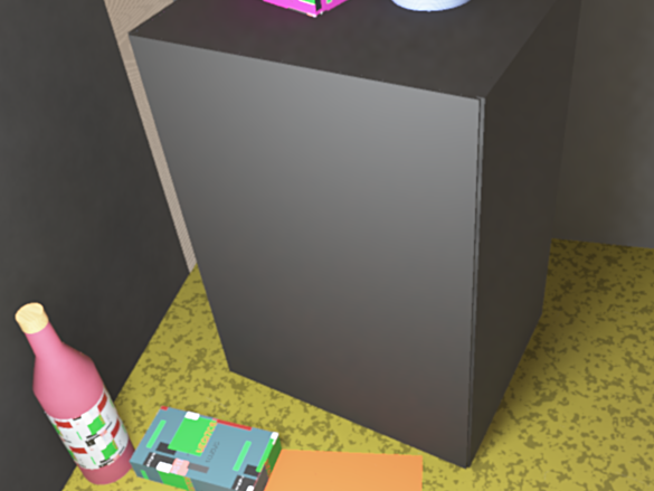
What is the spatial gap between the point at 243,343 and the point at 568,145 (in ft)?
1.91

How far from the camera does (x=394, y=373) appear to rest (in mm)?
914

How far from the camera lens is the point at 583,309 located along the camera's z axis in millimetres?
1154

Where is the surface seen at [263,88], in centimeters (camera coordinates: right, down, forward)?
(-6.2, -15.2, 72.0)

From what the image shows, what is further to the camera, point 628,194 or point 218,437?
point 628,194

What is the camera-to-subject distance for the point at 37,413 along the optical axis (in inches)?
46.55

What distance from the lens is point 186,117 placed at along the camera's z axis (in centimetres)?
80.7

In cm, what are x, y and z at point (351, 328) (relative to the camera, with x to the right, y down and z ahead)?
(3.0, 10.0, 90.0)

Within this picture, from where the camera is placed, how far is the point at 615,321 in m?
1.13

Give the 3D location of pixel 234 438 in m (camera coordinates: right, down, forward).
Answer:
(-0.124, 0.258, 0.994)

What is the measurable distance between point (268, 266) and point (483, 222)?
301 millimetres

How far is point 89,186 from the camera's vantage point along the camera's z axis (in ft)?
4.11

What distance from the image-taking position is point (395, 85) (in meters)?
0.64

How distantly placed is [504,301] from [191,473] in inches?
17.90

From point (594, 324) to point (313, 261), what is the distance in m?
0.51

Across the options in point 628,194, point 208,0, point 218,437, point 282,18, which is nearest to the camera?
point 282,18

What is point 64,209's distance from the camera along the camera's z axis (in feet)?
3.91

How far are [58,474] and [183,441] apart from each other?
0.39 meters

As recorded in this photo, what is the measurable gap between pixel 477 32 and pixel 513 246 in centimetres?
26.4

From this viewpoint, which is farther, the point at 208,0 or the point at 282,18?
the point at 208,0

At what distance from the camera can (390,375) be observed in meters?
0.92

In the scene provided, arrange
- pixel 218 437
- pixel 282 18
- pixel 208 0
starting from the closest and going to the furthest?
pixel 282 18
pixel 208 0
pixel 218 437
